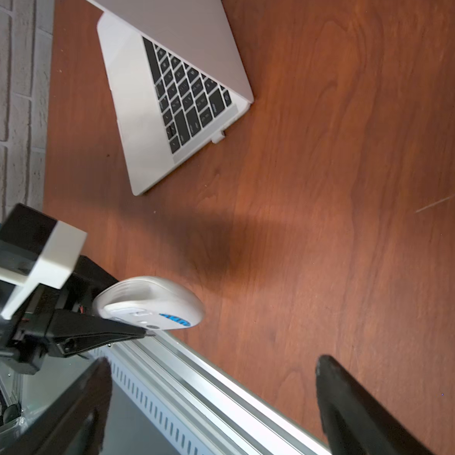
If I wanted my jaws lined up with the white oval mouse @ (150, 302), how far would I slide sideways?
Roughly 0.059 metres to the left for the white oval mouse @ (150, 302).
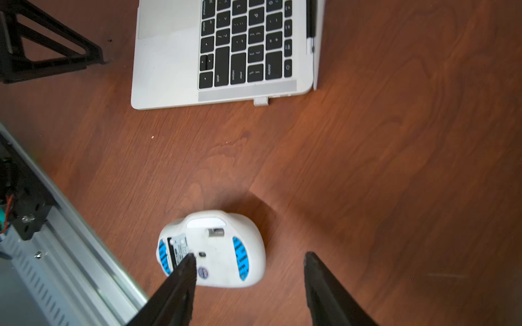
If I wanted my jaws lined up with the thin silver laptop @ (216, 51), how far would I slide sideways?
Roughly 0.043 metres to the left for the thin silver laptop @ (216, 51).
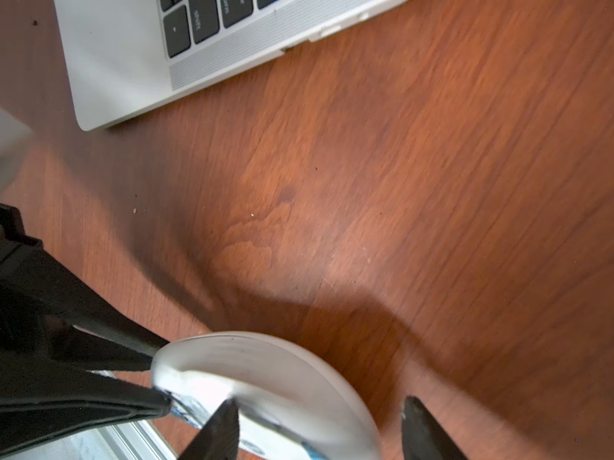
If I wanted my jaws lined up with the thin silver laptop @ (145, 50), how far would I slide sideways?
Roughly 0.095 metres to the left for the thin silver laptop @ (145, 50).
